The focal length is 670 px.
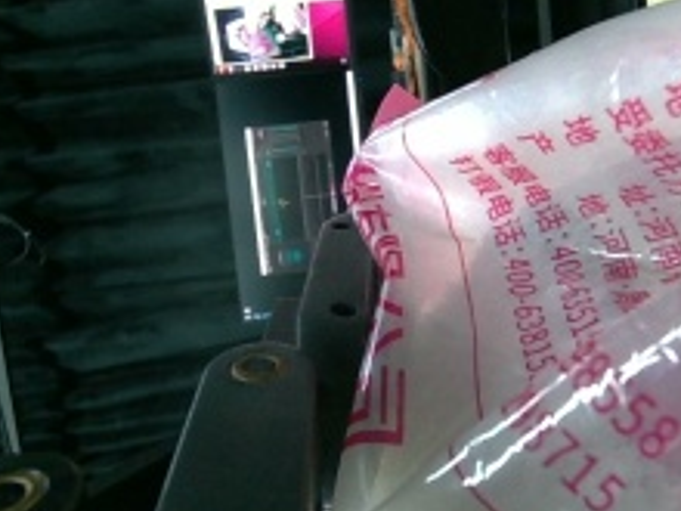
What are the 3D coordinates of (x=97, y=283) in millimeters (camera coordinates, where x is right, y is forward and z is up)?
(-808, 2345, -95)

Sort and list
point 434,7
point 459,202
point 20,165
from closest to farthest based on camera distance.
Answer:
point 459,202
point 434,7
point 20,165

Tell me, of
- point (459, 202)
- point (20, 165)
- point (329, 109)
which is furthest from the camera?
point (20, 165)

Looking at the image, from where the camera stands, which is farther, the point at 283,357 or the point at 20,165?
the point at 20,165

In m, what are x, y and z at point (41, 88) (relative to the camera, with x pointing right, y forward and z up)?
(-0.967, 2.304, 0.545)

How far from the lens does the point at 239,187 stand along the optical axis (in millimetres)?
2038

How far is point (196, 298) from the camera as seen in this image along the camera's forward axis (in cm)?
232.9

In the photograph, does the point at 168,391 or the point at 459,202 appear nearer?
the point at 459,202

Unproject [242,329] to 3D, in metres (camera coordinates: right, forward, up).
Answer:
(-0.325, 2.328, -0.253)

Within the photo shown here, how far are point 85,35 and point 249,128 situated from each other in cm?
70.2

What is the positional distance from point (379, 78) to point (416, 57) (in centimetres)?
53.0

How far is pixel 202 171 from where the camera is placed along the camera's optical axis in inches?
89.74

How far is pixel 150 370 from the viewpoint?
92.95 inches

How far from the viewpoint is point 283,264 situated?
6.685 feet

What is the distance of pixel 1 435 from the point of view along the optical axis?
2.40m

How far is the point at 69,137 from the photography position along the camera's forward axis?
7.575 feet

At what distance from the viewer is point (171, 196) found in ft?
7.54

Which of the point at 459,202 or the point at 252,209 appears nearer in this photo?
the point at 459,202

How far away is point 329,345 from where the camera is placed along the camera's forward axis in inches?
3.70

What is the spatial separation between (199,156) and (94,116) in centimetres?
36.7

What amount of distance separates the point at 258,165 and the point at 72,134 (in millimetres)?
705

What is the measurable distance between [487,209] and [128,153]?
7.654 feet

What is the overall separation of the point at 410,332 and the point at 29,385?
255.9cm
